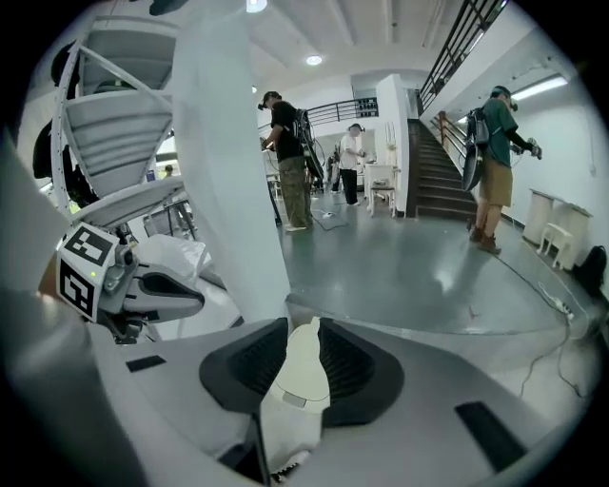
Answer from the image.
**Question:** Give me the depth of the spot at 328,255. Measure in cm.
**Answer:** Roughly 116.3 cm.

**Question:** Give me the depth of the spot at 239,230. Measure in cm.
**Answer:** Roughly 48.0 cm.

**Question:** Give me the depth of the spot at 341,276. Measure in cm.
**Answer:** Roughly 90.5 cm.

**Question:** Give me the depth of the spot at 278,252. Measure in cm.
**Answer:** Roughly 70.7 cm.

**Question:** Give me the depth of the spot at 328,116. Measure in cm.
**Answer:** Roughly 429.1 cm.

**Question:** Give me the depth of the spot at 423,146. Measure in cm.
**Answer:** Roughly 227.9 cm.

